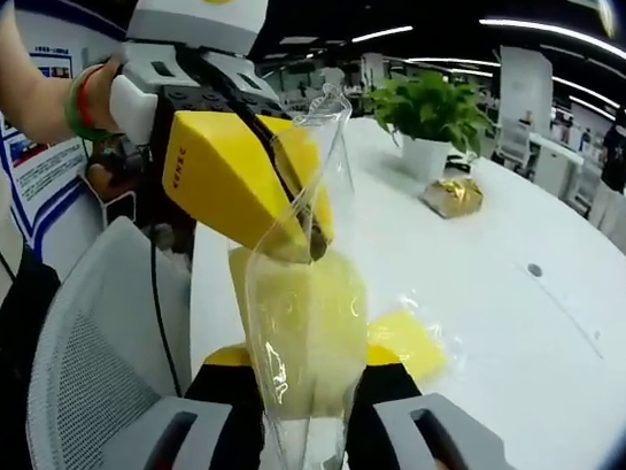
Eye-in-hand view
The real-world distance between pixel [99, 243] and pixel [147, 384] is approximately 197 mm.
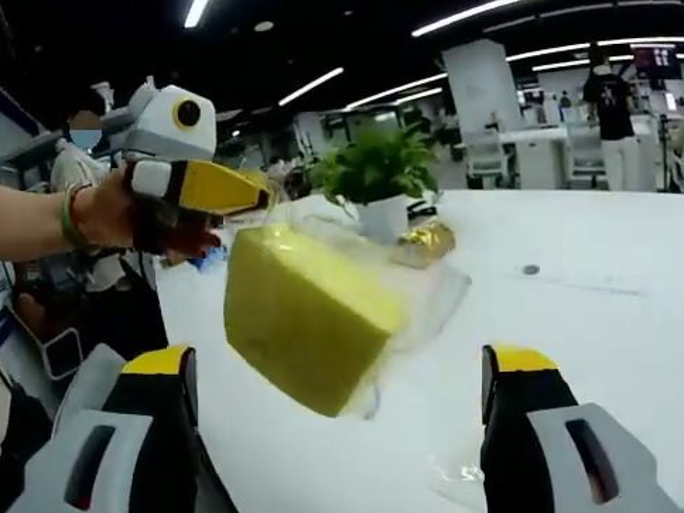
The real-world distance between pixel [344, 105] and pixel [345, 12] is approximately 2182 mm.
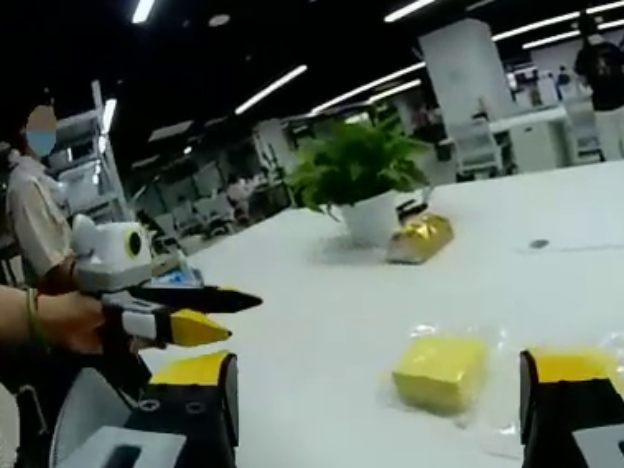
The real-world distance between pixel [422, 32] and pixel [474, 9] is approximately 971 mm.
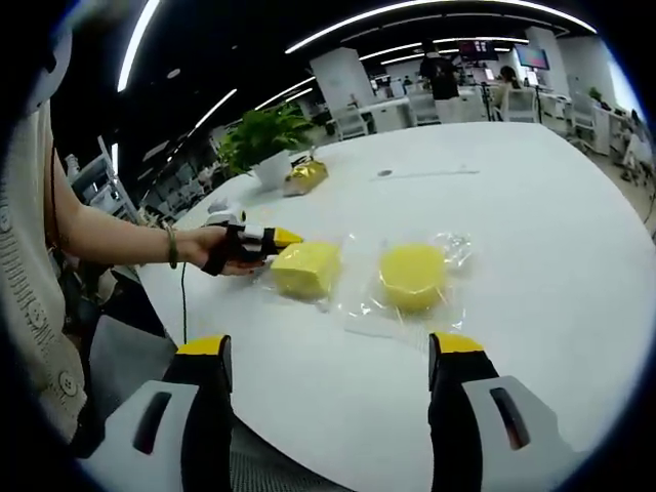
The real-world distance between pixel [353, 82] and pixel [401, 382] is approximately 5635 mm.
